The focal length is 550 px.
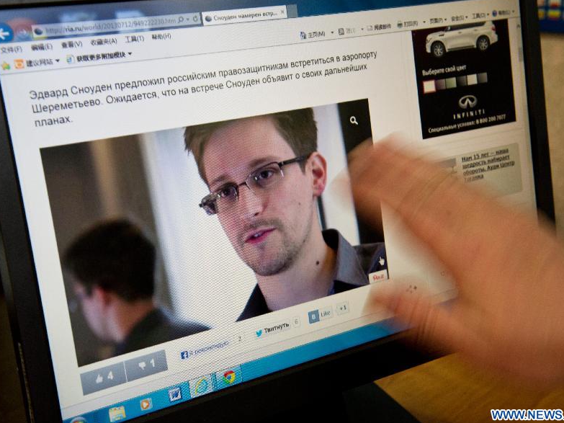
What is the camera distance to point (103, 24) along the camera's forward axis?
15.8 inches

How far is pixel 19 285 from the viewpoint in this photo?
384 millimetres

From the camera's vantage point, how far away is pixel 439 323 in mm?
371

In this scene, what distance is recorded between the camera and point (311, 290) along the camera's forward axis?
0.48 meters

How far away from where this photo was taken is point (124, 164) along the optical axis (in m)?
0.41

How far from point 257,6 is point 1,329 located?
0.59 m

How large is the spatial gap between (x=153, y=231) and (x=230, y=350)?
12 cm

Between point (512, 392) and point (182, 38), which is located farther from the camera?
point (512, 392)

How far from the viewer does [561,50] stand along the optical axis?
1.01 m

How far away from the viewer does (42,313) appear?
1.29 ft

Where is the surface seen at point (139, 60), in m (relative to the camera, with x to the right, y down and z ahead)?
(-0.11, -0.11, 0.41)

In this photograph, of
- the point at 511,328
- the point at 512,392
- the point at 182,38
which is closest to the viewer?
the point at 511,328

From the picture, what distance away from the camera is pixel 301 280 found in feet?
1.56

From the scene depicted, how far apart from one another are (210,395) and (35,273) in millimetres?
167

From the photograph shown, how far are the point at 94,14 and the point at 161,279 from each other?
0.20 m

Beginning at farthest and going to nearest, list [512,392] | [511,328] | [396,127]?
[512,392], [396,127], [511,328]

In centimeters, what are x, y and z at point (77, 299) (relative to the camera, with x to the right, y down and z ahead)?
(-15, 6, 40)

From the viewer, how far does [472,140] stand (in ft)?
1.77

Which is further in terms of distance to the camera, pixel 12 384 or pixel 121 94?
pixel 12 384

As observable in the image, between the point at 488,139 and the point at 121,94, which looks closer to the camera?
the point at 121,94

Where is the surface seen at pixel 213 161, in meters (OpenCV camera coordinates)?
(-0.05, -0.04, 0.44)

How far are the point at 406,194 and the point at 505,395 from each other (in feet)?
1.21

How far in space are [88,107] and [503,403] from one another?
53 centimetres
